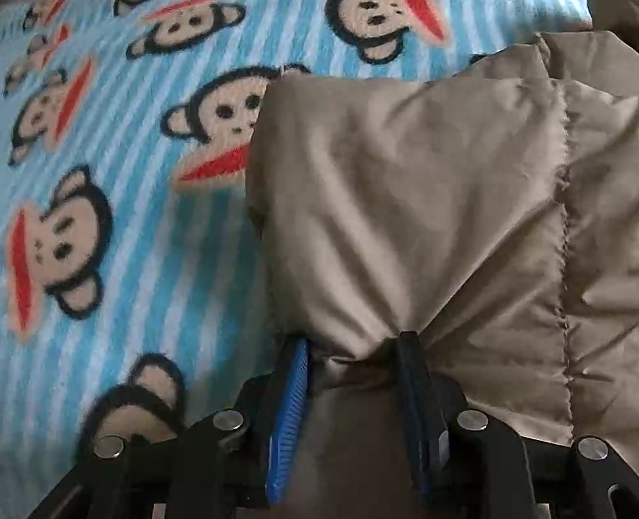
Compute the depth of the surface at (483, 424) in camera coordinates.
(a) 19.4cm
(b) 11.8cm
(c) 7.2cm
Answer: (c)
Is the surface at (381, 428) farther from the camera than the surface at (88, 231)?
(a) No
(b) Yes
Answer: (a)
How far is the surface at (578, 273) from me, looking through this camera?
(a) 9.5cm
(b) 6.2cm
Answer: (a)
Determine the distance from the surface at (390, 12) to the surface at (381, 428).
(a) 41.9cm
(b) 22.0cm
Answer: (b)
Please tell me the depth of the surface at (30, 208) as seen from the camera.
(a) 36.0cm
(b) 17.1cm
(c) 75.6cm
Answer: (b)
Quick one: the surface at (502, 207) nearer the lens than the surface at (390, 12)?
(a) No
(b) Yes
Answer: (b)
